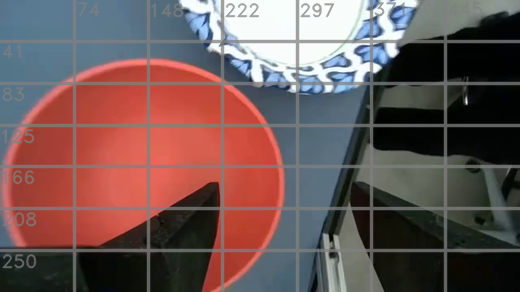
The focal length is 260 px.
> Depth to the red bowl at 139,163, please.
The red bowl at 139,163 sits about 0.222 m away.
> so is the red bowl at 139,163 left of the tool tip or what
yes
